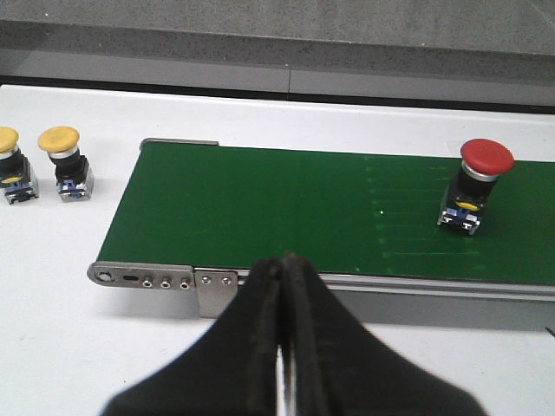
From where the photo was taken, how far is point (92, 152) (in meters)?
0.521

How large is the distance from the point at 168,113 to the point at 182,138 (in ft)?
0.196

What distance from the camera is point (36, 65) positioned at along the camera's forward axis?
60.1 centimetres

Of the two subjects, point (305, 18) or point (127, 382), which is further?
point (305, 18)

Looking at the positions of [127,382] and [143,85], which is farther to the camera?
[143,85]

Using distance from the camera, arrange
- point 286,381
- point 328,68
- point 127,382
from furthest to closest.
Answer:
point 328,68, point 127,382, point 286,381

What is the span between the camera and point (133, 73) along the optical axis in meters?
0.604

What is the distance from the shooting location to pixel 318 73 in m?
0.589

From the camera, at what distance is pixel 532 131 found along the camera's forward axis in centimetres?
59.3

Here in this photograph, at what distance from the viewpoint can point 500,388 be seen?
1.119ft

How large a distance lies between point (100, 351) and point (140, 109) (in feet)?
1.131

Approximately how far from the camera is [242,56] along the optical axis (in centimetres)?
57.5

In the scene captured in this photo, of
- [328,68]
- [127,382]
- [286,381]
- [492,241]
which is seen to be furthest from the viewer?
[328,68]

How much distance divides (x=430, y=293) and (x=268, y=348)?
0.297 meters

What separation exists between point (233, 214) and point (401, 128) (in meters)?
0.319

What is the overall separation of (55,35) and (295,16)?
1.054ft

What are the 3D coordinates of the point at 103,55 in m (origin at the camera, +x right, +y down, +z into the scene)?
(-0.238, -0.182, 0.583)

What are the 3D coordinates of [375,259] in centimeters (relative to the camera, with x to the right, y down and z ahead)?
(7.7, 5.6, 33.9)

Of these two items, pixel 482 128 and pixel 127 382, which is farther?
pixel 482 128

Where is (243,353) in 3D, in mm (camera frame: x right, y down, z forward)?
(-6, 28, 72)

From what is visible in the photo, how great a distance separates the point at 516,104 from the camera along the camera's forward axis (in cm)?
61.4

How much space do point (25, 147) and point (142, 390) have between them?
21.50 inches

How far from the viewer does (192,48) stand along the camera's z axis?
0.569 meters
